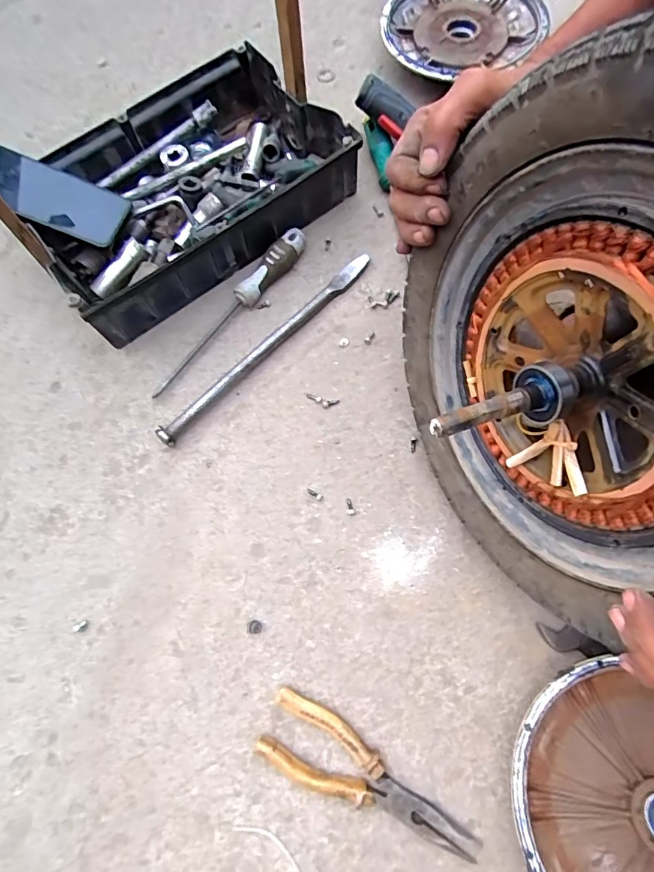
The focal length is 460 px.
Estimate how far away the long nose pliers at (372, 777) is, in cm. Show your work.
Edge pixels: (261, 736), (479, 850)
Physical span across the line of sight ~ 20.8 cm
Span in pixels = sqrt((479 - 261)**2 + (850 - 736)**2) = 246 px
Distance = focal length * physical span / span in pixels = 460 * 20.8 / 246 = 38.9 cm
